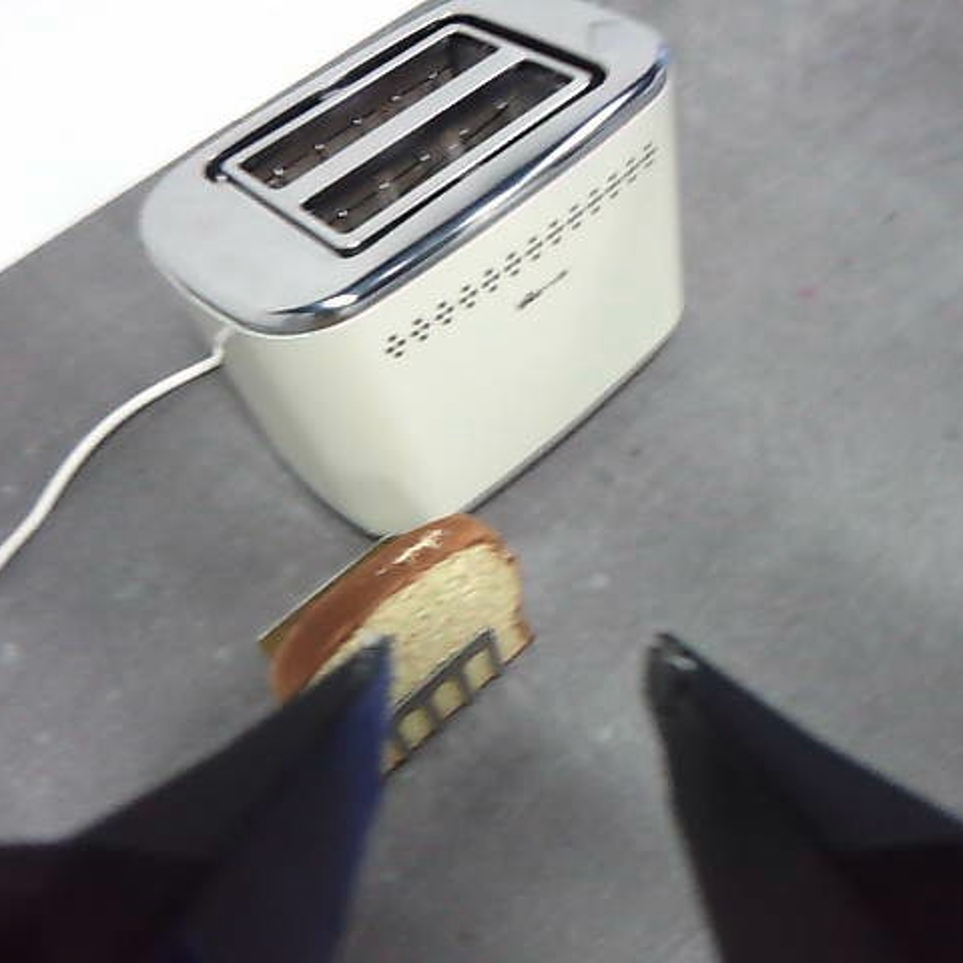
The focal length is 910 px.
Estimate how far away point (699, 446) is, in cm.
50.5
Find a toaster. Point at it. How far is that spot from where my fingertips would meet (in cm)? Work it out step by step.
Where the fingertips would meet: at (522, 666), depth ≈ 13.3 cm
Toaster: at (430, 245), depth ≈ 36.7 cm
Ahead = object depth − fingertip depth = 36.7 − 13.3 = 23.4 cm
Right of the fingertips ≈ -3.7 cm
Down from the fingertips ≈ -12.2 cm
Distance = √(ahead² + right² + down²) = √(23.4² + (-3.7)² + (-12.2)²) = 26.6 cm
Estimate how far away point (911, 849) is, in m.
0.065
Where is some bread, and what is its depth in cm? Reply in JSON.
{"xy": [438, 586], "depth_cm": 35.2}
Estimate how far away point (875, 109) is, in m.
0.657
